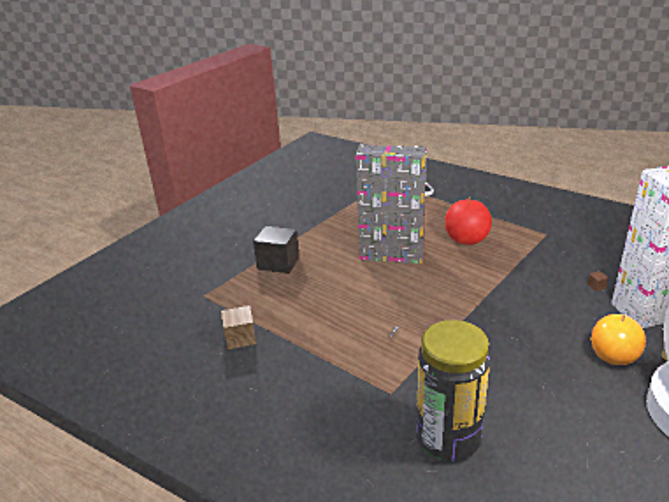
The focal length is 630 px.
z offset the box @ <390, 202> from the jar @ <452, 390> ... 32 cm.
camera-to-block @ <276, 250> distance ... 93 cm.
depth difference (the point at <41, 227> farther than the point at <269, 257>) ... 160 cm.
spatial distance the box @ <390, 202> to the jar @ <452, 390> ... 38 cm.
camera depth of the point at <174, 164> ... 194 cm.
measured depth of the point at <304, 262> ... 97 cm.
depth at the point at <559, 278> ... 90 cm.
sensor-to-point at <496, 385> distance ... 73 cm.
